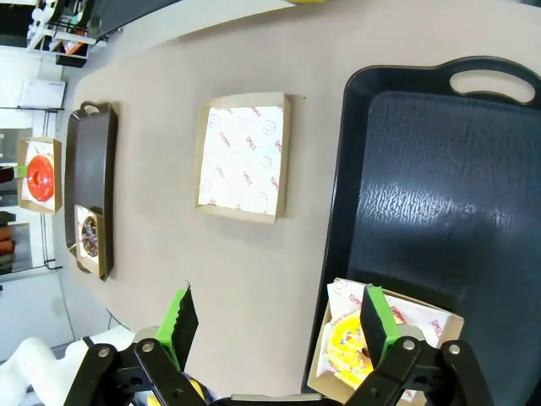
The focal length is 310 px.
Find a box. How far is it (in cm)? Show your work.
Location: (243, 128)
Edges: (238, 218), (245, 94)
Span in pixels = √((245 - 238)² + (218 - 94)²) = 124 px
True span ≈ 15.6 cm
Distance = focal length × true span / span in pixels = 310 × 15.6 / 124 = 39.0 cm
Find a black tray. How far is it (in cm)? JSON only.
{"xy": [434, 222], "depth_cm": 25.9}
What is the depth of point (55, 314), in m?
3.251
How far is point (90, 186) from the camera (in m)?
0.651
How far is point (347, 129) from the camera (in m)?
0.279
